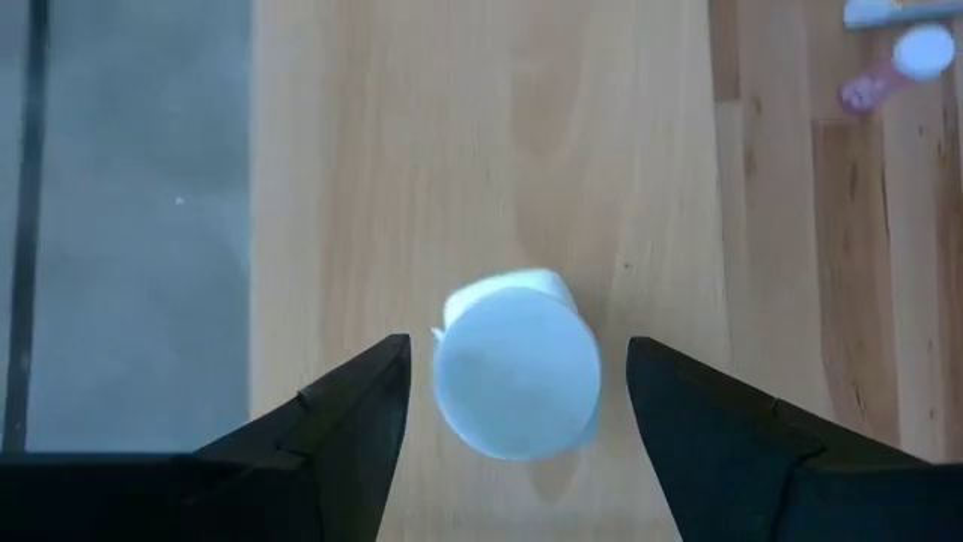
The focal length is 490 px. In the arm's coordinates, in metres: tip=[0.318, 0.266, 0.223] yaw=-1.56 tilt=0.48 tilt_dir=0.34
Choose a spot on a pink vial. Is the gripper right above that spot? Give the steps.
Pink vial: at (924, 50)
Spot straight below the gripper: (530, 359)
Gap right in the image ≈ 0.201 m
Gap up in the image ≈ 0.155 m
Image right, in the arm's axes = (cos(yaw), sin(yaw)) = (cos(-1.56), sin(-1.56)) = (0.011, -1.000)
Image up, in the arm's axes = (-sin(yaw), cos(yaw)) = (1.000, 0.011)
Move = gap right × image right + gap up × image up = 0.201 × (0.011, -1.000) + 0.155 × (1.000, 0.011) = (0.157, -0.199) m
Goal = tip + move = (0.318, 0.266) + (0.157, -0.199) = (0.475, 0.067) m
Distance to move = √(0.157² + (-0.199)²) = 0.253 m
Lined up (within 0.02 m)? 0.253 ≥ 0.02, so no
